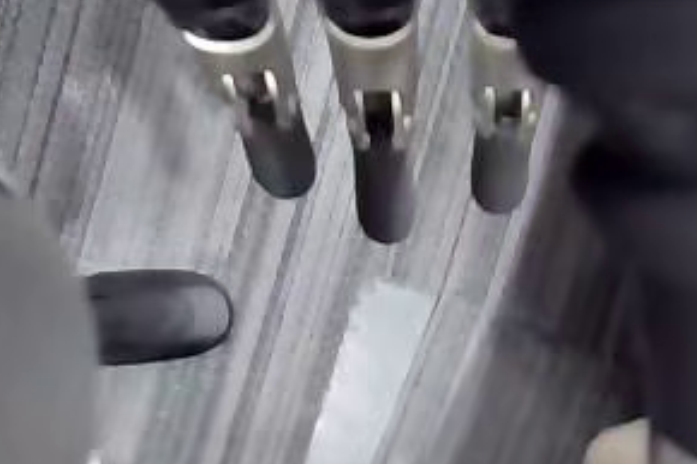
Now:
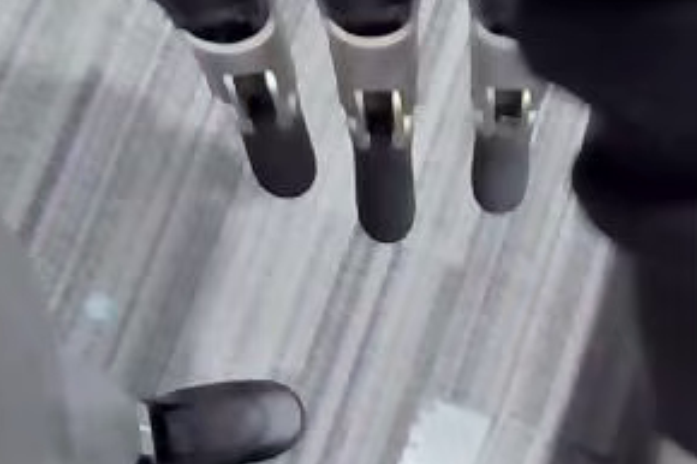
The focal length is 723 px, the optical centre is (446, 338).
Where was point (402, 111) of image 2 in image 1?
on the gripper
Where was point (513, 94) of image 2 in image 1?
on the gripper
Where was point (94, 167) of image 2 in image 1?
out of view
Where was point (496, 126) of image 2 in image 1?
on the gripper
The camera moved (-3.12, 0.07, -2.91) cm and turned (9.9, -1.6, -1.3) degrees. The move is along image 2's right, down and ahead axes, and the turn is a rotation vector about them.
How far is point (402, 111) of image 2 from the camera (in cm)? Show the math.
In image 1: it moves with the camera, so can't triangulate
Depth by eye ≈ 15.5 cm
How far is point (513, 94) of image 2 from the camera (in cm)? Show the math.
In image 1: it moves with the camera, so can't triangulate
Depth by eye ≈ 15.0 cm
